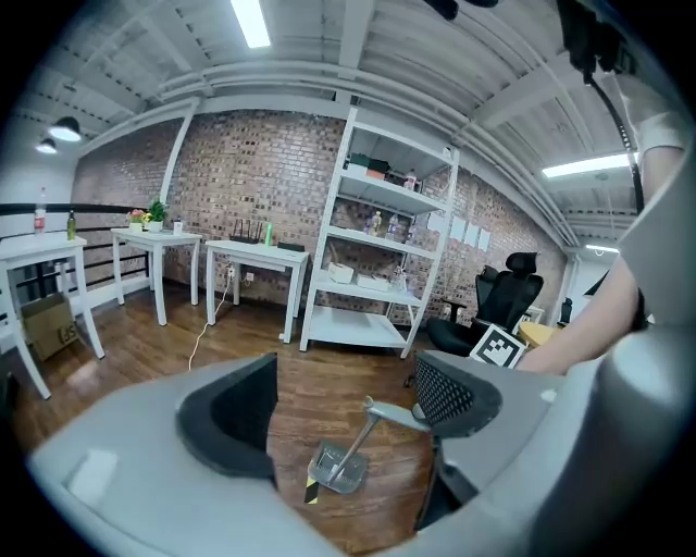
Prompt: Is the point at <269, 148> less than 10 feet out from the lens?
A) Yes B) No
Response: A) Yes

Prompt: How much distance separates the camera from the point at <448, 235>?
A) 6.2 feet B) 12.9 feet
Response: A) 6.2 feet

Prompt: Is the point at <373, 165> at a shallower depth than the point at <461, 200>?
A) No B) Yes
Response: B) Yes

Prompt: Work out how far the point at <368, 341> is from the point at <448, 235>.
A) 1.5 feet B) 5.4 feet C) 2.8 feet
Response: B) 5.4 feet

